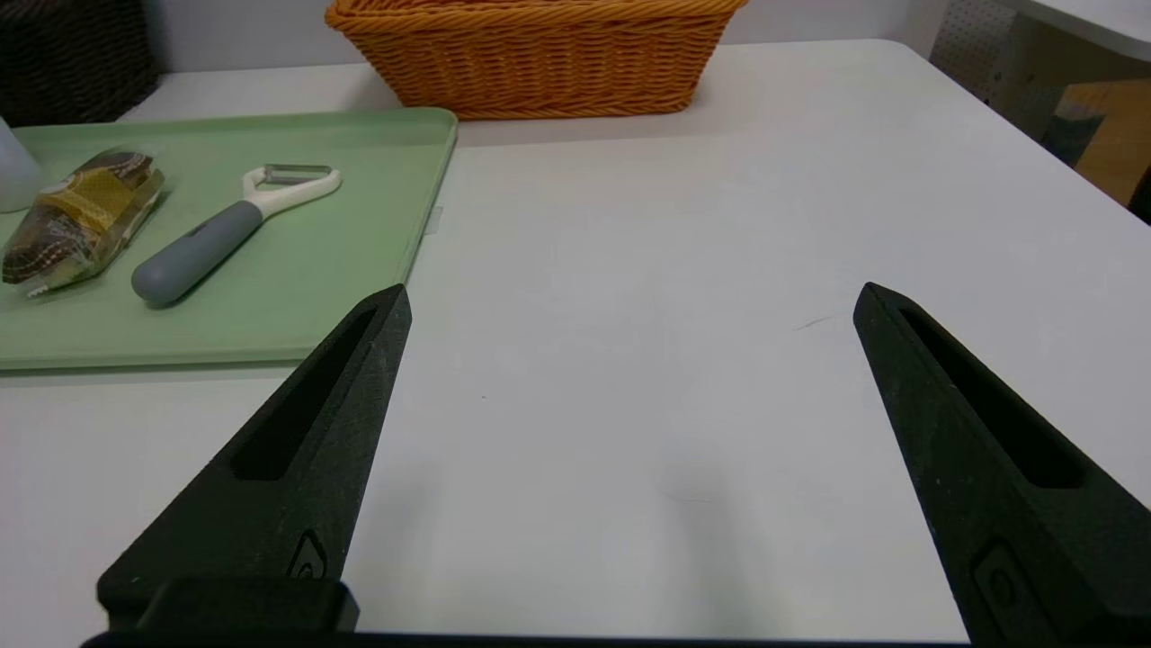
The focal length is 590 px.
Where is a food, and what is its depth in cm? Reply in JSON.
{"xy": [90, 210], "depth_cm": 32.0}
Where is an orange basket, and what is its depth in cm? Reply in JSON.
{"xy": [493, 59], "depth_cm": 40.3}
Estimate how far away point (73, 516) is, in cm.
21.2
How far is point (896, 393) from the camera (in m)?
0.10
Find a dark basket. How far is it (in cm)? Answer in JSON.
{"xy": [77, 61], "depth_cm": 44.6}
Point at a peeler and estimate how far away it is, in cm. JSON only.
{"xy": [182, 264], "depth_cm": 29.2}
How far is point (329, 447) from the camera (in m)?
0.08
